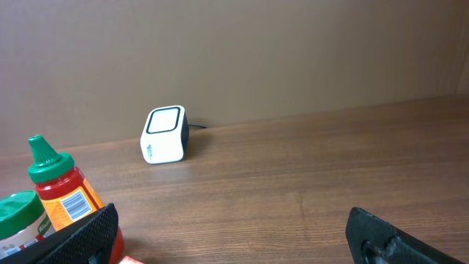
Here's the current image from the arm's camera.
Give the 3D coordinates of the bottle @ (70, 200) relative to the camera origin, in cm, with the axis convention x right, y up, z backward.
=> (-17.4, -7.5, -25.5)
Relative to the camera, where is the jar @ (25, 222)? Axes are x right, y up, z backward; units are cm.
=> (-25.4, -11.2, -29.0)
